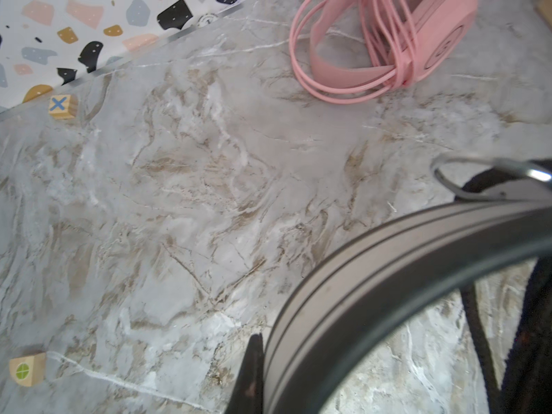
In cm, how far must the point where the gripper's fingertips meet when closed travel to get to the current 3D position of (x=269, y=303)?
19.9

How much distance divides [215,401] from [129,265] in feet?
0.618

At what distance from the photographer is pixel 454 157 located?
32.6 centimetres

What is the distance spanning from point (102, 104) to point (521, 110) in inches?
24.54

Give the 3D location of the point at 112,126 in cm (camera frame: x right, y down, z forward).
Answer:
(-24.8, -11.3, 35.7)

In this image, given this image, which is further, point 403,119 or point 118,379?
point 403,119

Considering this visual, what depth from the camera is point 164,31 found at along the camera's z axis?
41.9cm

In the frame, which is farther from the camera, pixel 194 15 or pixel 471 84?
pixel 194 15

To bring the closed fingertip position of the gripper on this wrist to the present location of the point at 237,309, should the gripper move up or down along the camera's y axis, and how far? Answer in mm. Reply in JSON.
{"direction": "down", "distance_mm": 64}

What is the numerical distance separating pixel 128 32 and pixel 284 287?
45.5 cm

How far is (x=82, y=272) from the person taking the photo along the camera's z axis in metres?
0.300

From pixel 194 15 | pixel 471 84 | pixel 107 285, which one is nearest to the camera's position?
pixel 107 285

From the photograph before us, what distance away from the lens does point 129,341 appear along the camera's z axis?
0.906 feet

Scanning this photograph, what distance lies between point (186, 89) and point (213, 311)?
311 millimetres

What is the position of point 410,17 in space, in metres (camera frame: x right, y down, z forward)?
(0.155, -0.204, 0.280)

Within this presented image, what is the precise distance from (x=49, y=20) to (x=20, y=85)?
0.373 ft

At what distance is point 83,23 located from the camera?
0.357 meters

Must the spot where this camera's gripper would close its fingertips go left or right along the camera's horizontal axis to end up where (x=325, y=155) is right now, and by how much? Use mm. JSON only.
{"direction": "right", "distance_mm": 71}

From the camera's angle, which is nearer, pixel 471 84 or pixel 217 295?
pixel 217 295

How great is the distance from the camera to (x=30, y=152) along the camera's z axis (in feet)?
1.146

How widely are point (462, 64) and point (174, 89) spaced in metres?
0.444

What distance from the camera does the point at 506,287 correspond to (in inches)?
11.02

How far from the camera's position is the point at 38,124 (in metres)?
0.362

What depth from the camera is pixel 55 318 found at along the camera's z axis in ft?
0.938

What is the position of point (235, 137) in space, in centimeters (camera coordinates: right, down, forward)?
(-6.0, -9.5, 34.6)

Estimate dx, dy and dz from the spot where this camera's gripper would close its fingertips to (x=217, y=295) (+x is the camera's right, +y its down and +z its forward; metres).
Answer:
(-0.072, 0.049, 0.196)

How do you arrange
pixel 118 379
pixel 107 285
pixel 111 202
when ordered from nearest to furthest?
pixel 118 379
pixel 107 285
pixel 111 202
